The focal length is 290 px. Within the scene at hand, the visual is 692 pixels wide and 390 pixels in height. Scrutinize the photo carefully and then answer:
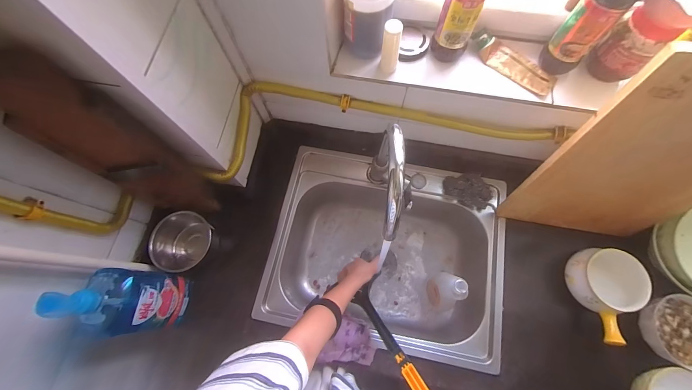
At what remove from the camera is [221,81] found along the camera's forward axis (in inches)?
20.72

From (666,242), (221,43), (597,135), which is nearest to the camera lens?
(597,135)

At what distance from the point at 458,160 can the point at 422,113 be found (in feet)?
0.714

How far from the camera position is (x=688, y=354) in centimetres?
57.9

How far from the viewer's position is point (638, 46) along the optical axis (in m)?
0.450

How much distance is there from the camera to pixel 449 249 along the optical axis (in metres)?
0.875

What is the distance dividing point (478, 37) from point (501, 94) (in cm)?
11.3

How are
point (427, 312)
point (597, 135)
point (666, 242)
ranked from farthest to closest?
1. point (427, 312)
2. point (666, 242)
3. point (597, 135)

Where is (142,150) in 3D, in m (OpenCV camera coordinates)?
(-0.315, -0.068, 0.451)

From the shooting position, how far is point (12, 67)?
37.3cm

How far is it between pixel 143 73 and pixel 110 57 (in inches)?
1.95

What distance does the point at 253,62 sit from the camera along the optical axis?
0.580 m

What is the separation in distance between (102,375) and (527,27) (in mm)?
1078

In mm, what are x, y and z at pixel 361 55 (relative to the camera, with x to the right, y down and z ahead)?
(29, -264, 555)

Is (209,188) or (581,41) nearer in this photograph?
(581,41)

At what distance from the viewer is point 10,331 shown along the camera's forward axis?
43.1 cm

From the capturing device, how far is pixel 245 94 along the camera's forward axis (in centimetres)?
60.0

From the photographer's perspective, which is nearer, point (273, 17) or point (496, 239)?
point (273, 17)

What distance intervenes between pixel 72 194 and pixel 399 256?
0.753 metres

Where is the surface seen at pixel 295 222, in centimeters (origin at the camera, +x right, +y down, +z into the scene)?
(-12.9, 6.9, 75.0)

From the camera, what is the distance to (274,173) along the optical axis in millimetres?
791

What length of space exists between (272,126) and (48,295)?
52.7 centimetres
